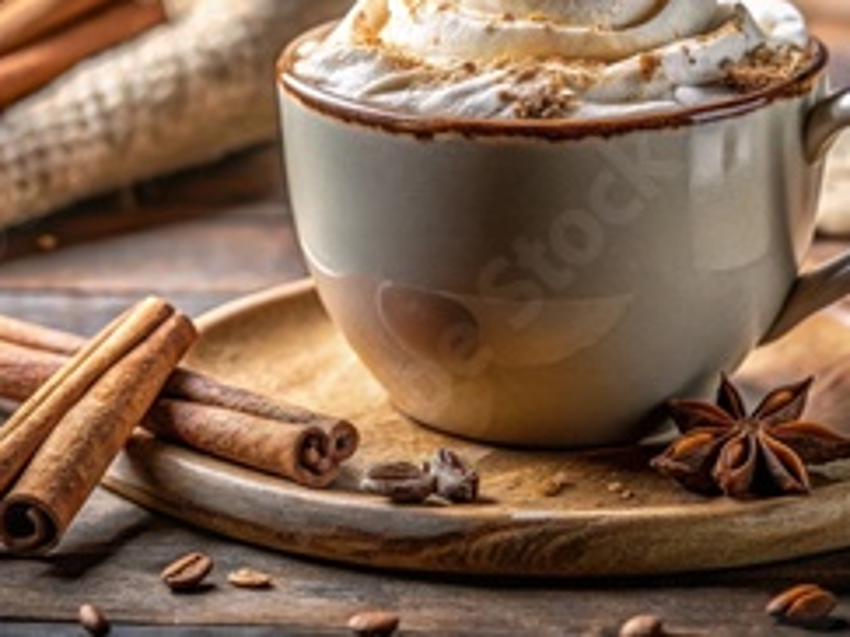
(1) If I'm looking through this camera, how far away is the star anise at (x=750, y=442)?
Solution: 61.0 centimetres or so.
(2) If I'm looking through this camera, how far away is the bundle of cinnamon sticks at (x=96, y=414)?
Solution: 61.9 centimetres or so.
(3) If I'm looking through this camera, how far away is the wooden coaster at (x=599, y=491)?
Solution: 61.6 centimetres or so.
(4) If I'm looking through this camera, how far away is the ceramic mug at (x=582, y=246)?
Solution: 60.8 centimetres or so.
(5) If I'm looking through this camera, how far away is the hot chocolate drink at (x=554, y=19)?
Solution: 61.9 centimetres or so.
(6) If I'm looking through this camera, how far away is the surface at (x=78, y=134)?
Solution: 81.9 centimetres or so.
